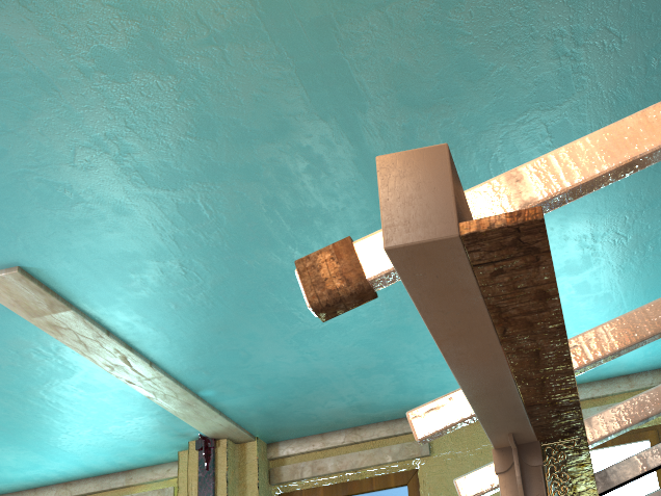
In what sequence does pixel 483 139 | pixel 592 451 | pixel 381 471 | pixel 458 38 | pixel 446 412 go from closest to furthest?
pixel 446 412, pixel 458 38, pixel 483 139, pixel 592 451, pixel 381 471

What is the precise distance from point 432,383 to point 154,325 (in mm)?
2748

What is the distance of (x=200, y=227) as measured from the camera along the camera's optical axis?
19.0 feet

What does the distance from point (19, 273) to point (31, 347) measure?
1207mm

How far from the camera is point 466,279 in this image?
215 centimetres

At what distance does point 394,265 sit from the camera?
6.82 ft

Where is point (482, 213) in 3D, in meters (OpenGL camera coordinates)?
(0.42, 0.10, -2.42)

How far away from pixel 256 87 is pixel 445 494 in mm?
5323

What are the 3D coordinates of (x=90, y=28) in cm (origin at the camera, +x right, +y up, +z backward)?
(-106, 97, -435)

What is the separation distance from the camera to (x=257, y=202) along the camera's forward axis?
18.3ft

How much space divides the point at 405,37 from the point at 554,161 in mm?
2158

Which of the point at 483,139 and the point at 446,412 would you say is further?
the point at 483,139

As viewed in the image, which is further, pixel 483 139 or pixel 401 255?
pixel 483 139

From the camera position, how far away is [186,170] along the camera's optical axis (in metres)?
5.29

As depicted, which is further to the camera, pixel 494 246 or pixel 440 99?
pixel 440 99

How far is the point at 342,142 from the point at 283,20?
967 millimetres

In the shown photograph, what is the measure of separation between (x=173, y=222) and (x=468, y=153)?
6.12 ft

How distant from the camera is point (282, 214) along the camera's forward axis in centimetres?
572

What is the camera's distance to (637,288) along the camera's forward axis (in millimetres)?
6880

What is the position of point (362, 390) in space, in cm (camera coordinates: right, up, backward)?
(32, -134, -836)

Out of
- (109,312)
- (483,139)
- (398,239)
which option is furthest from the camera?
(109,312)

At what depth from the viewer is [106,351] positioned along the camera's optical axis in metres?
7.18

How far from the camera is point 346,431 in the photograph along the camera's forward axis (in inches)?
363
